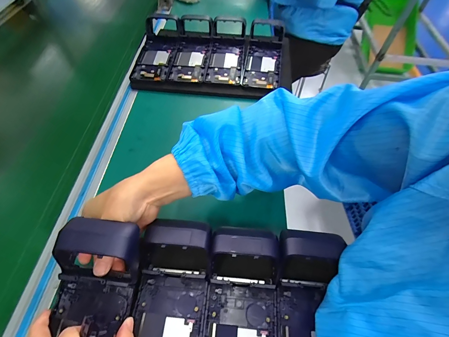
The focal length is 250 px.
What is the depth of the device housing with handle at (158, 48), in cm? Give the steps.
Opposite edges: (167, 14), (148, 80)
Real size: about 16.2 cm
Size in pixels = sqrt((167 - 148)^2 + (80 - 14)^2) = 69 px
Depth = focal length * real size / size in pixels = 250 * 16.2 / 69 = 58.7 cm
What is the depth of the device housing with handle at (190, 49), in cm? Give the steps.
Opposite edges: (198, 15), (185, 82)
Real size: about 15.9 cm
Size in pixels = sqrt((198 - 185)^2 + (82 - 15)^2) = 68 px
Depth = focal length * real size / size in pixels = 250 * 15.9 / 68 = 58.5 cm
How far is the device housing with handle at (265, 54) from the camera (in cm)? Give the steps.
Opposite edges: (268, 19), (260, 88)
Real size: about 15.8 cm
Size in pixels = sqrt((268 - 260)^2 + (88 - 19)^2) = 69 px
Depth = focal length * real size / size in pixels = 250 * 15.8 / 69 = 57.2 cm
